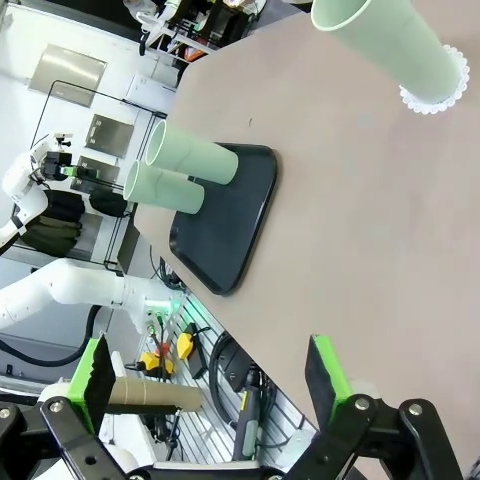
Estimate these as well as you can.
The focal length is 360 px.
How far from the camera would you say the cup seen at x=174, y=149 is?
around 59.8 centimeters
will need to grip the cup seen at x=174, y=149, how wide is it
around 7.1 centimeters
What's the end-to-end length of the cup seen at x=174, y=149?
around 17.0 centimeters
